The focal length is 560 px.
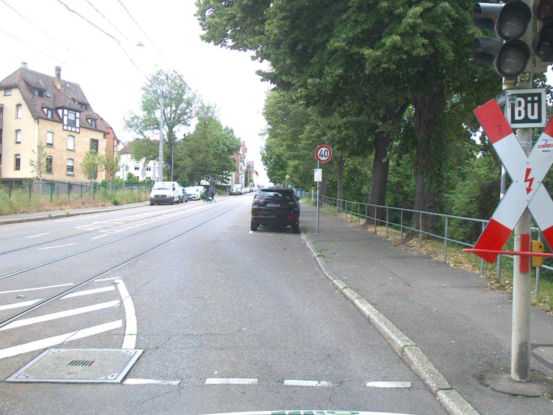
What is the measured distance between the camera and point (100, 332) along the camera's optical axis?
591cm

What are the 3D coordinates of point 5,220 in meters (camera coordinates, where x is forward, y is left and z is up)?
(22.89, 11.03, -0.49)

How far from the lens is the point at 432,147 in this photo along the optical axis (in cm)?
1424

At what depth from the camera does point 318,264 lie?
38.7ft

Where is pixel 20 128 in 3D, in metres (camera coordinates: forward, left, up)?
(69.99, 31.81, 9.43)

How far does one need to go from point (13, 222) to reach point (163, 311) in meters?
17.7

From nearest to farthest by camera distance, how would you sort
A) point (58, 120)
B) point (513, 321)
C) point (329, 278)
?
point (513, 321) < point (329, 278) < point (58, 120)

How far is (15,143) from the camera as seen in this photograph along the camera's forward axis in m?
70.2

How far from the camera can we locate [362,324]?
21.1 feet

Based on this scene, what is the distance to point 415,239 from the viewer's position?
46.6 feet

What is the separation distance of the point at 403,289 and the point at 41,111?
71.2 metres

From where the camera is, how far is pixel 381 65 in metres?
10.4

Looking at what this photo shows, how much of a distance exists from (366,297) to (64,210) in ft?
87.5

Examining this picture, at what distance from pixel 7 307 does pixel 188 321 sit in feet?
8.02

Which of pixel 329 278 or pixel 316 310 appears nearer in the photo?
pixel 316 310

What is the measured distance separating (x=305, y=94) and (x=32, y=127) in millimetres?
65171

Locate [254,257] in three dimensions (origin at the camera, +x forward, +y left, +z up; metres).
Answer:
(12.58, 0.48, -1.07)

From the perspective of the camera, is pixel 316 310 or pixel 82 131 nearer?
pixel 316 310

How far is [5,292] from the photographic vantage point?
26.0 feet

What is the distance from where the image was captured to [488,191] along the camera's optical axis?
62.3 ft

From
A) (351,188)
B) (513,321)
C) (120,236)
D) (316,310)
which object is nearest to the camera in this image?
(513,321)

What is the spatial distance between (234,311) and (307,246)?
863cm

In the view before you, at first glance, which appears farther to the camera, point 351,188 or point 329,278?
point 351,188
